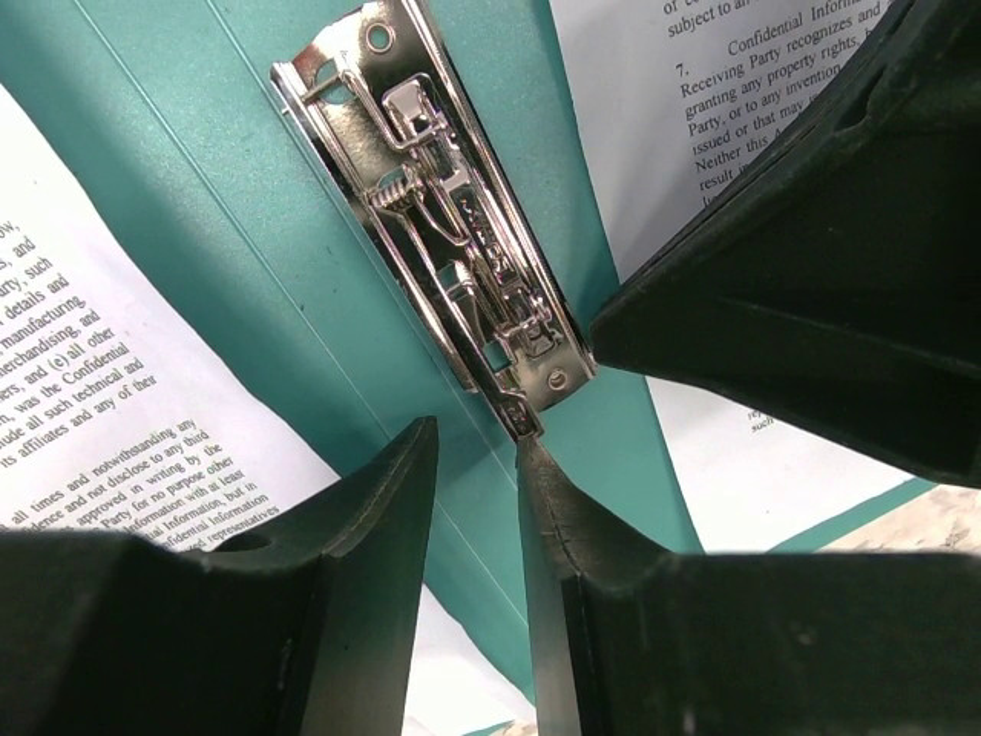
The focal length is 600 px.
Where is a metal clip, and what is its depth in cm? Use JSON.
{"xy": [376, 100], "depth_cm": 12.3}
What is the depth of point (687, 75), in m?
0.13
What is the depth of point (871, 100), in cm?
7.7
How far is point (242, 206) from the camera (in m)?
0.13
